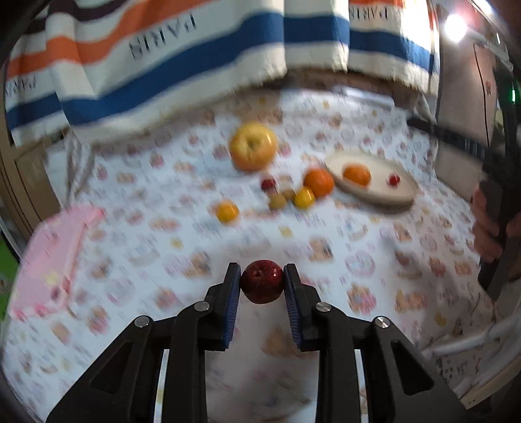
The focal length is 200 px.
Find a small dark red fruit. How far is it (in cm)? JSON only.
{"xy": [261, 285], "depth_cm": 10.9}
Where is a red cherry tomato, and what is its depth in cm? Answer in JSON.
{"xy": [394, 179], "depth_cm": 31.6}
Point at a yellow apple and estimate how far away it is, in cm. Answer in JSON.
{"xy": [253, 145], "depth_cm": 32.6}
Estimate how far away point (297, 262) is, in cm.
20.4
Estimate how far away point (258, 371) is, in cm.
11.9
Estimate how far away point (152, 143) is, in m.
0.336
